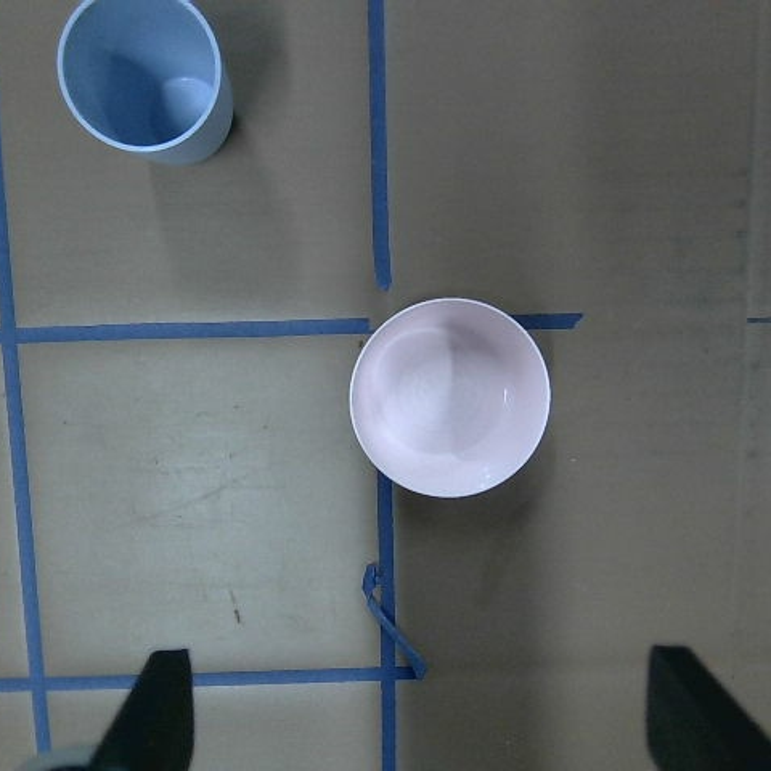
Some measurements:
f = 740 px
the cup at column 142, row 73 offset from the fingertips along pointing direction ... 30.0 centimeters.
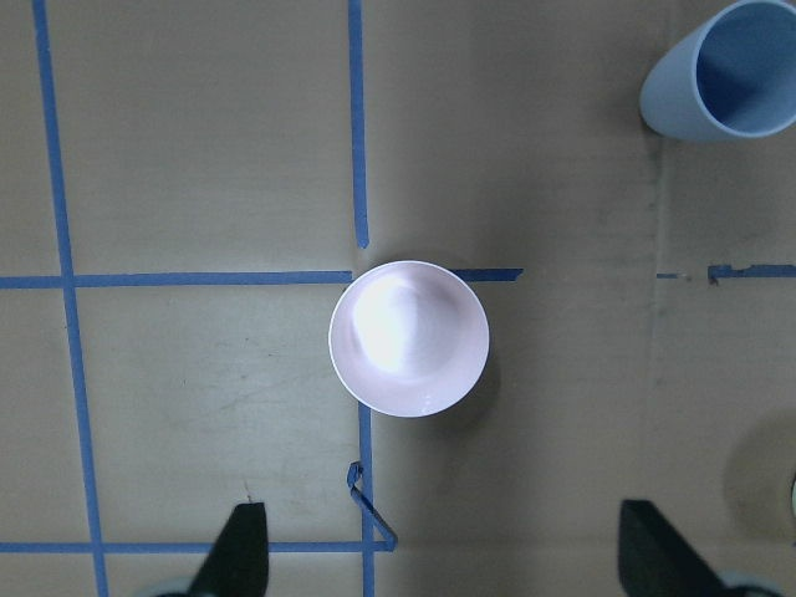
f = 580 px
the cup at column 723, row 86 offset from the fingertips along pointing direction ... 27.4 centimeters.
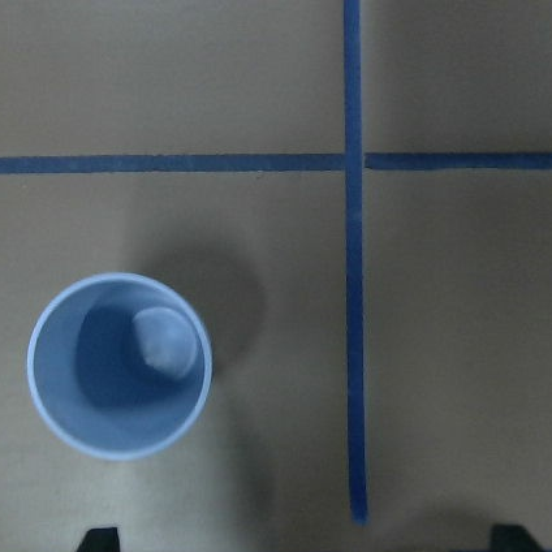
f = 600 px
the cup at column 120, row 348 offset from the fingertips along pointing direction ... 20.1 centimeters.
